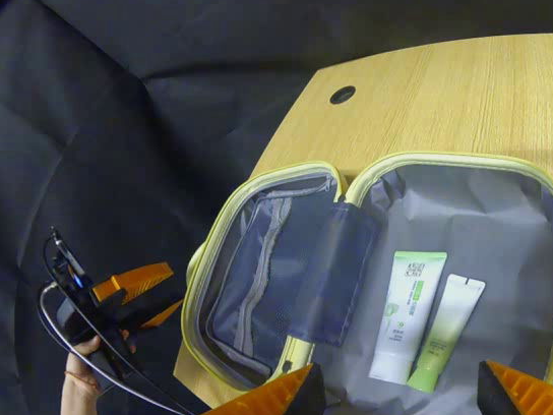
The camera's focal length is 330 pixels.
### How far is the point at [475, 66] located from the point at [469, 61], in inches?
1.0

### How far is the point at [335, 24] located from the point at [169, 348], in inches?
47.7

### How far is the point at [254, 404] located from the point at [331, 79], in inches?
27.7

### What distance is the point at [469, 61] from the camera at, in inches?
17.3

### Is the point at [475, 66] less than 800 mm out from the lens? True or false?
True

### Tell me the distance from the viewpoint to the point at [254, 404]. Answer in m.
0.109

